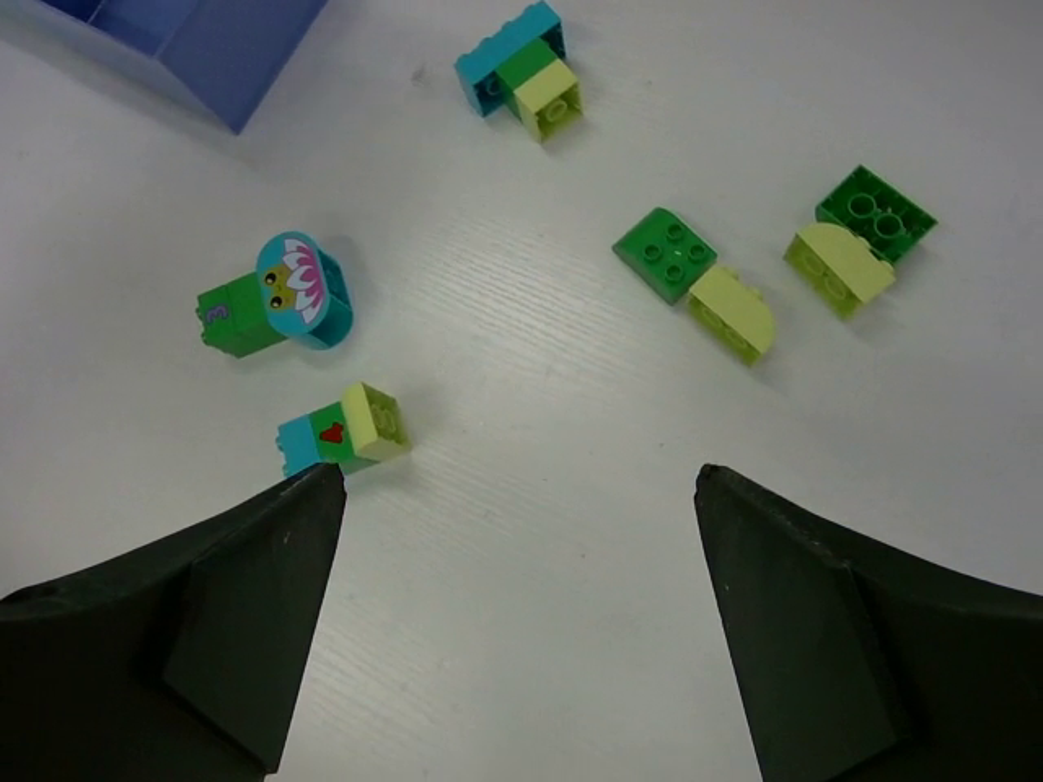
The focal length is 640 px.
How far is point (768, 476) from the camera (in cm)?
31.7
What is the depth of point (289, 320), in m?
0.35
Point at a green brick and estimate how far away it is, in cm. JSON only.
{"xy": [660, 248], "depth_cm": 33.0}
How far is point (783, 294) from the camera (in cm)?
33.4
